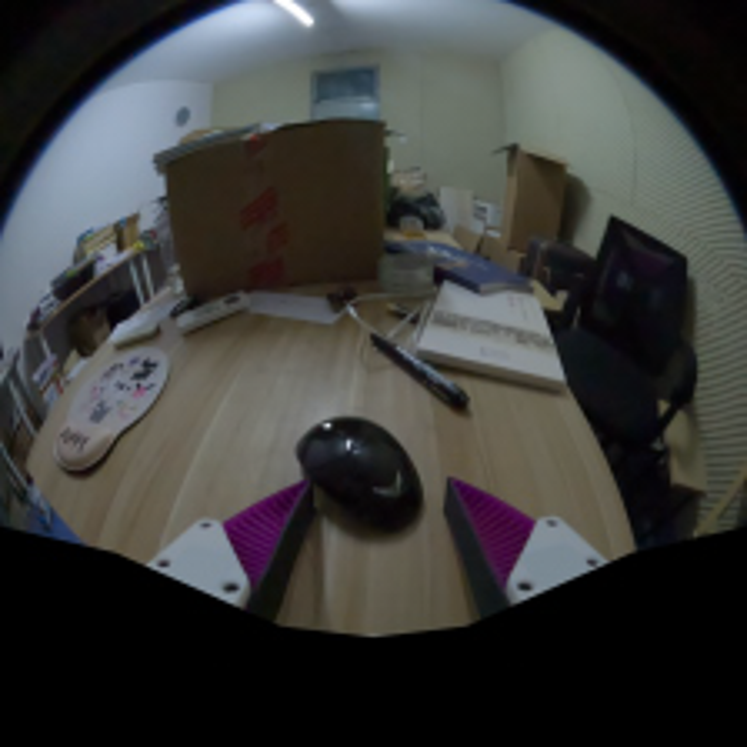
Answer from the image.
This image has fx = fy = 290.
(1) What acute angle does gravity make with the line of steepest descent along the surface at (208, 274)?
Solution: 2 degrees
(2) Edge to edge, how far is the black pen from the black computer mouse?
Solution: 9 centimeters
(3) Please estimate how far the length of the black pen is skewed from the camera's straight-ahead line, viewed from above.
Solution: 34 degrees
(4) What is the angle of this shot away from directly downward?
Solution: 52 degrees
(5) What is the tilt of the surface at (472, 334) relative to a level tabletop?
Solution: 3 degrees
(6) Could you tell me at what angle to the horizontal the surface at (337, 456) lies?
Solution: 24 degrees
